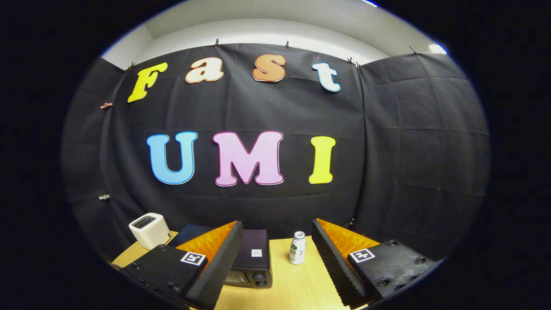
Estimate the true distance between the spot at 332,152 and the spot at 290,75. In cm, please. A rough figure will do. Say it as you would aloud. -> sixty-four centimetres
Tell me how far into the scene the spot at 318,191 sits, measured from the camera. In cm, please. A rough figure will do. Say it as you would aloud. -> eighty-nine centimetres
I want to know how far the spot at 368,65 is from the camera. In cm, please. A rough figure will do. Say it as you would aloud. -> eighty-two centimetres
